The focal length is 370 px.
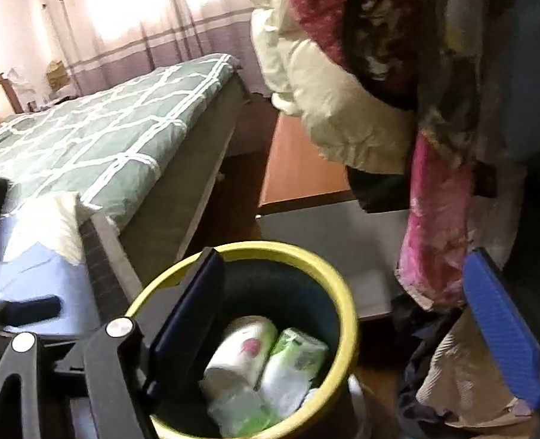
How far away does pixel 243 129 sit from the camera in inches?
102.75

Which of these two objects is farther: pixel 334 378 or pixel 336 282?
pixel 336 282

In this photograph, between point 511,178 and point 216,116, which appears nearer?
point 511,178

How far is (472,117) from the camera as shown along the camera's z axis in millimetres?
172

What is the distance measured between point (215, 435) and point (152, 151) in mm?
927

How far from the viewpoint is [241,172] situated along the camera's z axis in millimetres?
2226

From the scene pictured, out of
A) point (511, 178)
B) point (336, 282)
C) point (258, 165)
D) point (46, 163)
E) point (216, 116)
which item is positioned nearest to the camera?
point (511, 178)

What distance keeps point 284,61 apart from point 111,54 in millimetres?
3244

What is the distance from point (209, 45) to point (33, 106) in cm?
183.5

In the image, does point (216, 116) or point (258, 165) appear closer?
point (216, 116)

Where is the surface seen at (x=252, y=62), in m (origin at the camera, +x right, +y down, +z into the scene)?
(-0.174, -1.232, 2.737)

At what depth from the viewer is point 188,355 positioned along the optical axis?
0.094 metres

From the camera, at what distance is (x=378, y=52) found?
202 mm

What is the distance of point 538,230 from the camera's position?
178 mm

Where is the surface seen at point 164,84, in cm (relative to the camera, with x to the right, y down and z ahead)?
(-58.7, -68.7, 181.3)

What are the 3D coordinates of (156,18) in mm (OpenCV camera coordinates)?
(-1044, -1623, 2671)

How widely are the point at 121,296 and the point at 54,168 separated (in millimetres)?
904

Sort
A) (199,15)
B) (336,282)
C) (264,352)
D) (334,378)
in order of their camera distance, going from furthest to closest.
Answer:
1. (199,15)
2. (264,352)
3. (336,282)
4. (334,378)

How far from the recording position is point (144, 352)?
8.2 centimetres

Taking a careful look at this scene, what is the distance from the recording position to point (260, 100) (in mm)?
2833

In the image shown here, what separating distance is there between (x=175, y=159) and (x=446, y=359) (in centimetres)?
109.8

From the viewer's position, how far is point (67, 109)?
7.143 ft

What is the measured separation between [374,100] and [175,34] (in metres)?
2.995
